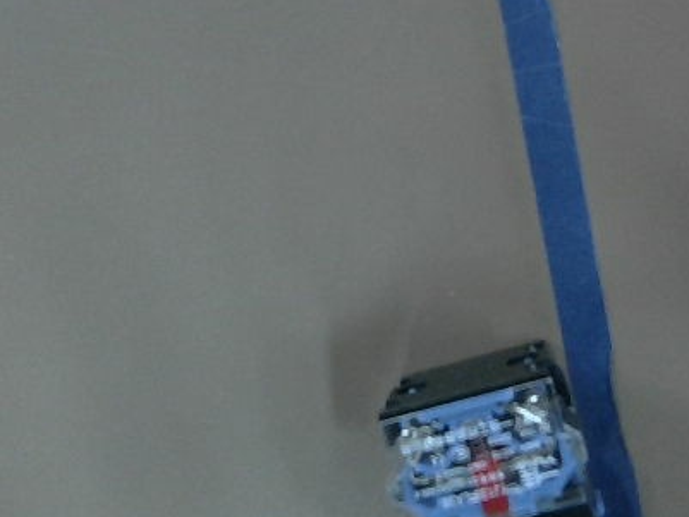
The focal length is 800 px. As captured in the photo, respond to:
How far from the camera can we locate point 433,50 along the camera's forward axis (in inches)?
6.27

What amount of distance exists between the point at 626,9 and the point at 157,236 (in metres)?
0.107

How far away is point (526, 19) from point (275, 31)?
5.1cm

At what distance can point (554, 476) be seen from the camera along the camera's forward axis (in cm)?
13.7

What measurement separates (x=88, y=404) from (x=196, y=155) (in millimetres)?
62

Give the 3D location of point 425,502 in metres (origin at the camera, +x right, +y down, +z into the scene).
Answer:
(0.015, 0.044, 0.143)

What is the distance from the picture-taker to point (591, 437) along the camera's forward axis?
16.5cm

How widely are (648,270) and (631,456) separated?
40mm

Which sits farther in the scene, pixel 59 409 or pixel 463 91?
pixel 59 409

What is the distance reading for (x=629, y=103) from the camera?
0.503ft

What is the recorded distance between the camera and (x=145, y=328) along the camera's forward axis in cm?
18.0

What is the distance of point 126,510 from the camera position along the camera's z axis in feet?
0.617

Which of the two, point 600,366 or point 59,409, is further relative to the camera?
point 59,409

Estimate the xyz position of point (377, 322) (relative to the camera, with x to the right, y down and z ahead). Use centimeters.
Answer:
(0.7, 1.4, 17.0)

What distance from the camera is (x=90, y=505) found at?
190 mm

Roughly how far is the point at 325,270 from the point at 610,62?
72 mm

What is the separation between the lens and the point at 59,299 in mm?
183

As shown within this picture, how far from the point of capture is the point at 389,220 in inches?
6.55

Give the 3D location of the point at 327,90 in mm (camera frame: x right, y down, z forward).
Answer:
(-3, -34, 165)

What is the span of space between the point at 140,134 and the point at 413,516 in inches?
3.79
